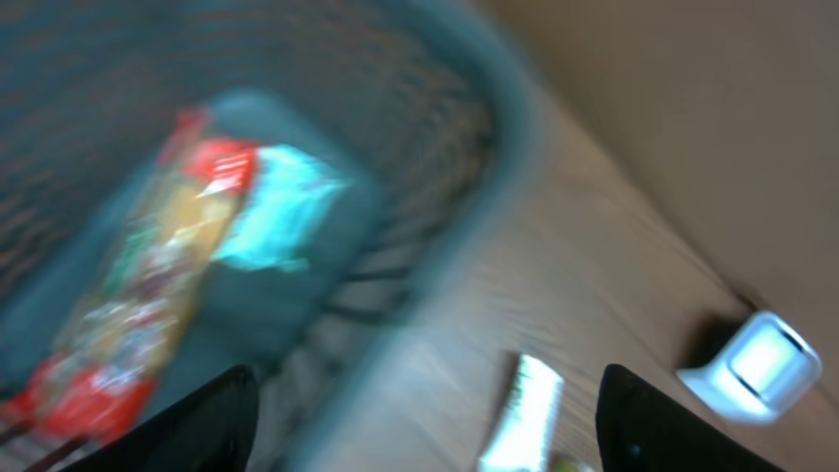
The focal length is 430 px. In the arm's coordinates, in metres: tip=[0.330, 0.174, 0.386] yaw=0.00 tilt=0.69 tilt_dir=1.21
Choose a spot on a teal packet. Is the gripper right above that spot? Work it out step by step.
Teal packet: at (298, 185)
Going straight down, the gripper lands at: (322, 330)
Offset right in the image ≈ -0.032 m
Offset up in the image ≈ 0.150 m
Image right, in the arm's axes = (cos(yaw), sin(yaw)) = (cos(0.00), sin(0.00)) = (1.000, 0.000)
Image up, in the arm's axes = (-sin(yaw), cos(yaw)) = (0.000, 1.000)
Move = offset right · image right + offset up · image up = -0.032 · (1.000, 0.000) + 0.150 · (0.000, 1.000) = (-0.032, 0.150) m
Target = tip + move = (0.330, 0.174) + (-0.032, 0.150) = (0.298, 0.324) m
Distance to move = √((-0.032)² + 0.150²) = 0.153 m
Lined up (within 0.02 m)? 0.153 ≥ 0.02, so no
